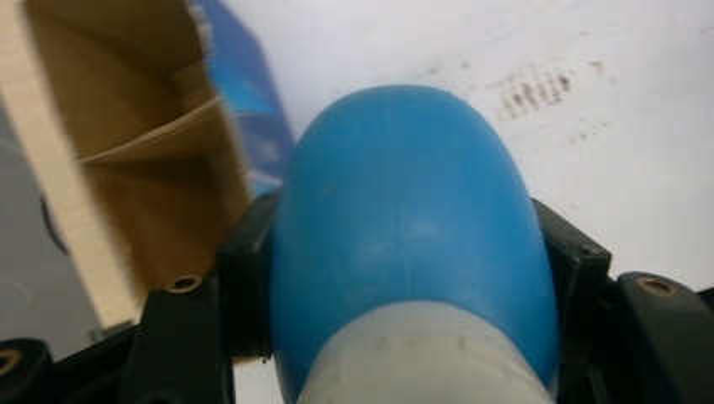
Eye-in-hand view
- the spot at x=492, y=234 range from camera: 7 cm
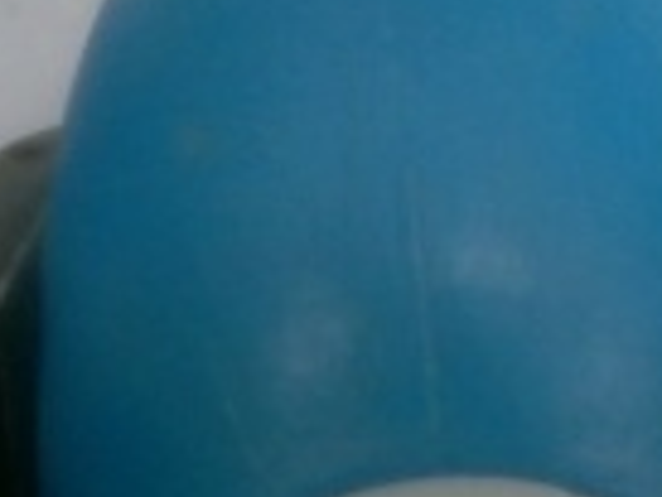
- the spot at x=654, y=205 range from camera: 7 cm
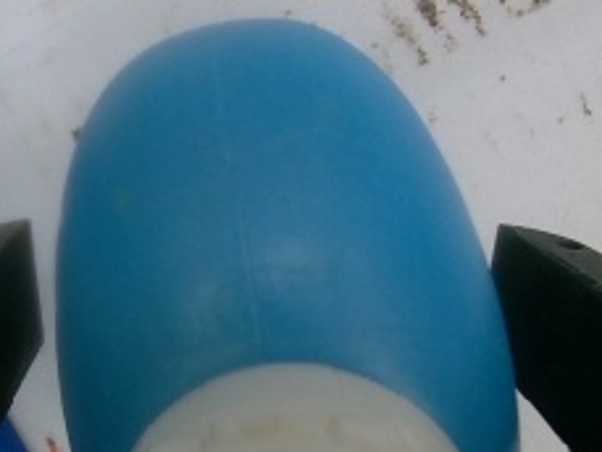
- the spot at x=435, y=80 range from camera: 22 cm
